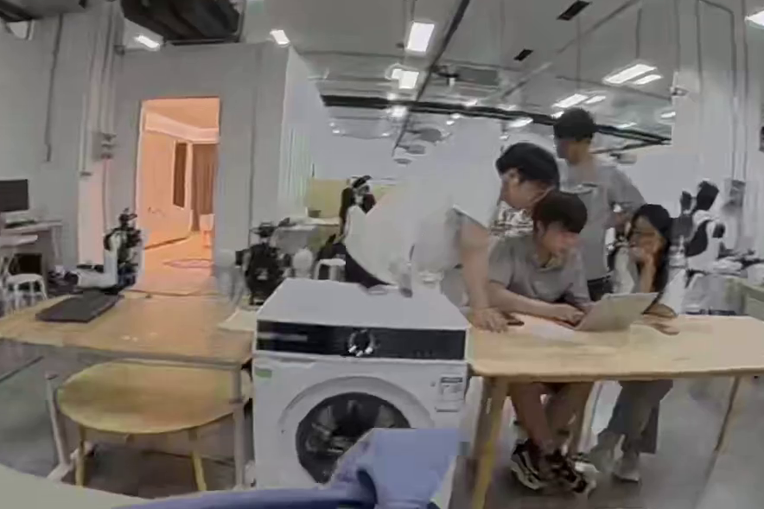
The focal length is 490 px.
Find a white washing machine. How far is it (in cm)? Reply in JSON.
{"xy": [349, 360], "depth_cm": 129.3}
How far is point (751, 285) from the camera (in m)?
3.554
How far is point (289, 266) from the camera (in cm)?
273.6
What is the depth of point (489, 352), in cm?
145.0
